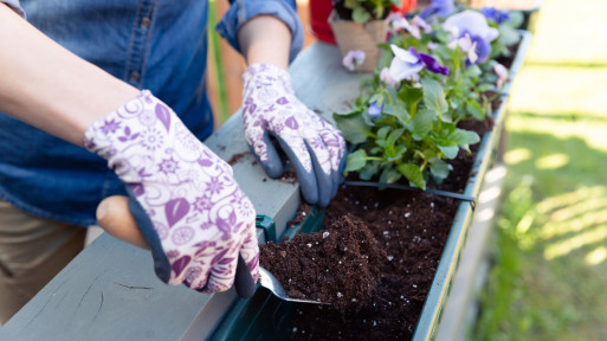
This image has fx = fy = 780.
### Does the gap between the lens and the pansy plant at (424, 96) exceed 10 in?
yes

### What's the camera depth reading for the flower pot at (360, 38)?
approximately 40.6 in

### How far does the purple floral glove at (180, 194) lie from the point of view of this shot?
approximately 24.4 in

